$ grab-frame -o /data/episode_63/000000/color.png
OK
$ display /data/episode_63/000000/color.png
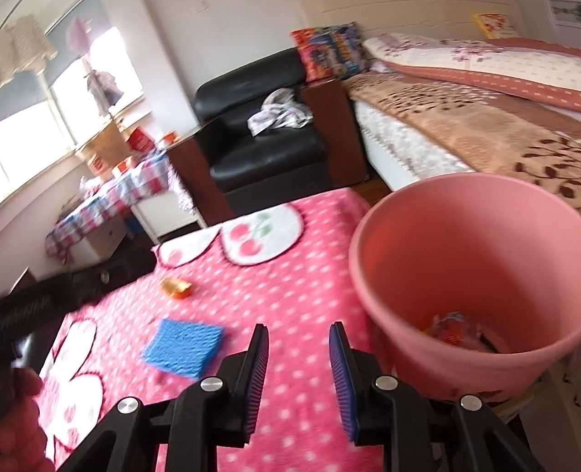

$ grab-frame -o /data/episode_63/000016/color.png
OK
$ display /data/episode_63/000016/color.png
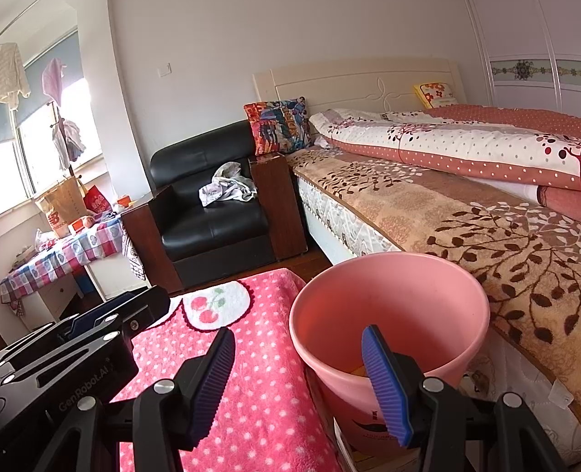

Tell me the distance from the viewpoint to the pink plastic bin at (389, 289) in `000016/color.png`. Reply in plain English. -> The z-distance from the camera to the pink plastic bin at (389, 289) in `000016/color.png` is 391 millimetres.
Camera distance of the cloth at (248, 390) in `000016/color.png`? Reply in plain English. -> Relative to the camera, the cloth at (248, 390) in `000016/color.png` sits at a depth of 263 millimetres.
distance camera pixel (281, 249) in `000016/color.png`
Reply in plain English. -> Measured from the camera, pixel (281, 249) in `000016/color.png` is 1506 millimetres away.
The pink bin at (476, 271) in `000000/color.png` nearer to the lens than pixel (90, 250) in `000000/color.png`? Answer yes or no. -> yes
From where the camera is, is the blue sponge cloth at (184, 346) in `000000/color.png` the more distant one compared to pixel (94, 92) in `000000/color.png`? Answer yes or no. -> no
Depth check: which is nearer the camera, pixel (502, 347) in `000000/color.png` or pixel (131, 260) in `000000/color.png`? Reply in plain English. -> Of pixel (502, 347) in `000000/color.png` and pixel (131, 260) in `000000/color.png`, the one in front from the camera's view is pixel (131, 260) in `000000/color.png`.
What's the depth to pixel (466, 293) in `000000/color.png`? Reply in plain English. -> From the lens, pixel (466, 293) in `000000/color.png` is about 318 millimetres away.
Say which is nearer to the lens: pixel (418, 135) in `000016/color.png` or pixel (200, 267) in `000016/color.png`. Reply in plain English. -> Measured from the camera, the closer of pixel (418, 135) in `000016/color.png` and pixel (200, 267) in `000016/color.png` is pixel (418, 135) in `000016/color.png`.
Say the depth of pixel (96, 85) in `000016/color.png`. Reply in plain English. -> Pixel (96, 85) in `000016/color.png` has a depth from the camera of 1506 millimetres.
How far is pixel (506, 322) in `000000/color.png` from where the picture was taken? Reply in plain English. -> In camera coordinates, pixel (506, 322) in `000000/color.png` has a depth of 279 millimetres.
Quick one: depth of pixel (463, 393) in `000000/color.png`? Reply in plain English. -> Pixel (463, 393) in `000000/color.png` lies at roughly 157 millimetres from the camera.
